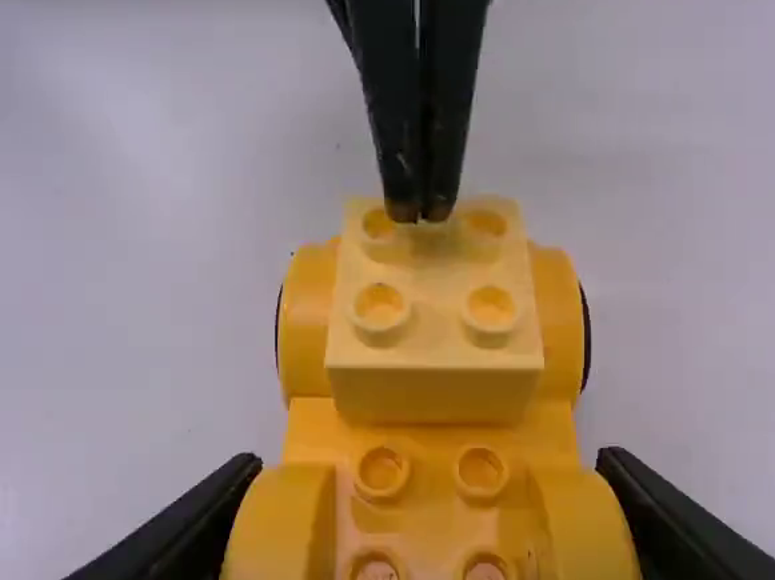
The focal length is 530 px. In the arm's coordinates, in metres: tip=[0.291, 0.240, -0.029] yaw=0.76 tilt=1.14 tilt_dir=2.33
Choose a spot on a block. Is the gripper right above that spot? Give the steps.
Block: pixel (435, 330)
Where the gripper would land: (432, 480)
Offset right in the image ≈ 0.001 m
Offset up in the image ≈ 0.013 m
Image right, in the arm's axes = (cos(yaw), sin(yaw)) = (cos(0.76), sin(0.76)) = (0.725, 0.689)
Image up, in the arm's axes = (-sin(yaw), cos(yaw)) = (-0.689, 0.725)
Move = offset right · image right + offset up · image up = 0.001 · (0.725, 0.689) + 0.013 · (-0.689, 0.725) = (-0.008, 0.010) m
Target = tip + move = (0.291, 0.240) + (-0.008, 0.010) = (0.283, 0.250) m
Length of the move = √((-0.008)² + 0.010²) = 0.013 m
Lined up (within 0.02 m)? 0.013 < 0.02, so yes
